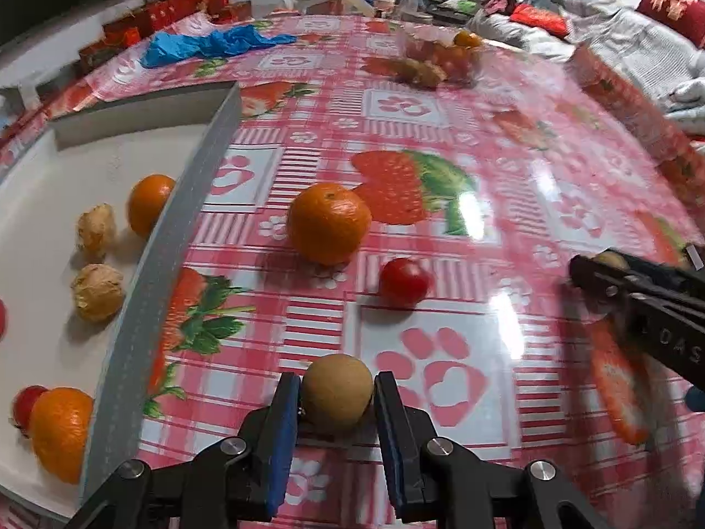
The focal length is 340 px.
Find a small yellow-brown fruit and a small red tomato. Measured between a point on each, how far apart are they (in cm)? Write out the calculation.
Small yellow-brown fruit: at (339, 384), depth ≈ 10.5 cm
Small red tomato: at (406, 282), depth ≈ 14.2 cm
Difference across the image ≈ 4.4 cm
Depth difference = 14.2 − 10.5 = 3.7 cm
Straight-line distance = √(difference across the image² + depth difference²) = √(4.4² + 3.7²) = 5.7 cm
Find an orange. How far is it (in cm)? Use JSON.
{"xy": [329, 220], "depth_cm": 14.3}
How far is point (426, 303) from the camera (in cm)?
15.4
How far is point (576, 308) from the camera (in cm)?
15.5
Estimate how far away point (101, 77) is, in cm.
28.9
